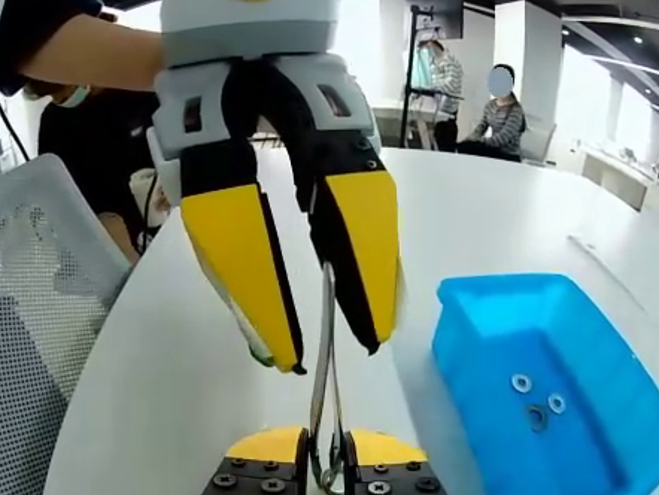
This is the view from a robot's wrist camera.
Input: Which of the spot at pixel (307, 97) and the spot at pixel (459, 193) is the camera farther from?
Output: The spot at pixel (459, 193)
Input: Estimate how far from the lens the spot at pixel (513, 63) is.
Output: 2991 mm
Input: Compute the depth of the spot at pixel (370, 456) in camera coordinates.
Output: 80 mm
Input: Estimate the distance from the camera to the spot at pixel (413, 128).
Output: 2196 mm
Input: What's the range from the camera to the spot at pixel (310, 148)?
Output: 96 mm
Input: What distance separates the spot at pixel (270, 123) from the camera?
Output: 126 mm
